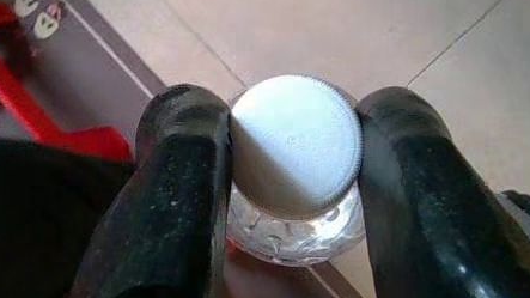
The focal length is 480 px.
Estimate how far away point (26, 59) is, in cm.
76.5
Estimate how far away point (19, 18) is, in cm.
76.5
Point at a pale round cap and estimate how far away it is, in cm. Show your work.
Position in the image: (296, 128)
Endpoints: (296, 75), (296, 218)
Size in pixels = 218 − 75 = 143 px
Actual size ≈ 2.7 cm
Distance = focal length × actual size / size in pixels = 480 × 2.7 / 143 = 9.1 cm
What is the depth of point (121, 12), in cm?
72.0
